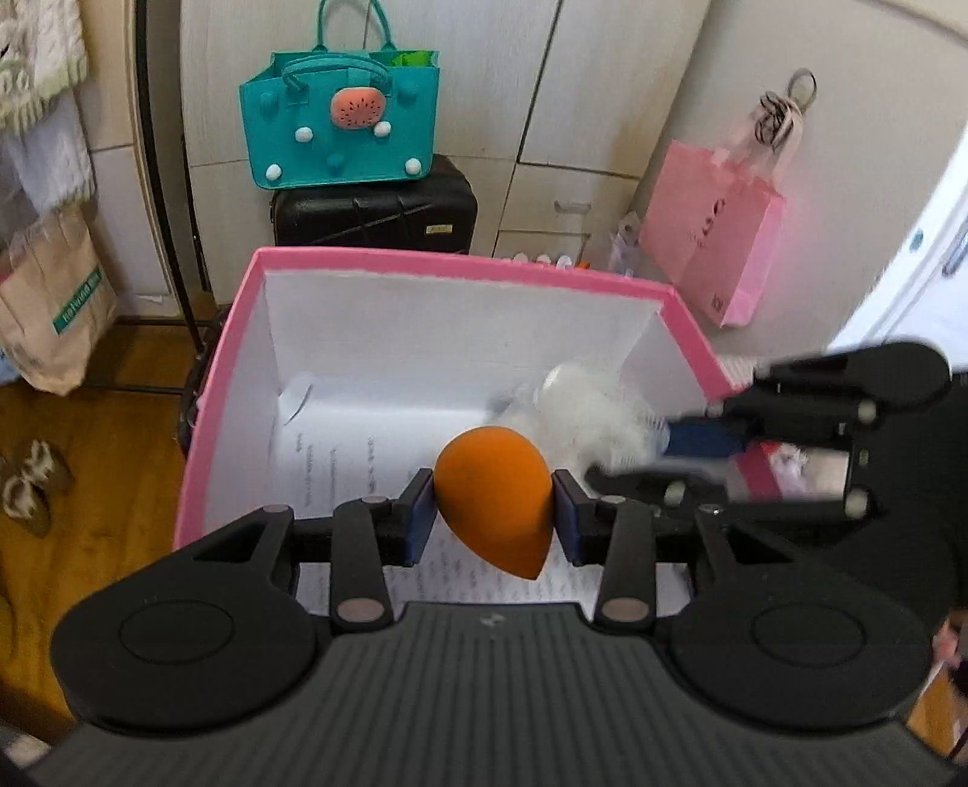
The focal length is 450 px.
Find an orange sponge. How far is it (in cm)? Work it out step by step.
Pixel: (492, 479)
Opposite edges: (493, 426), (493, 565)
Size in the image = 565 - 426 = 139 px
Real size ≈ 4.4 cm
Distance from the camera = focal length × real size / size in the image = 450 × 4.4 / 139 = 14.2 cm
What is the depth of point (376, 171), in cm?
65.8
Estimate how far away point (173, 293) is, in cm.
99.6
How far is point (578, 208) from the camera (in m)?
1.058
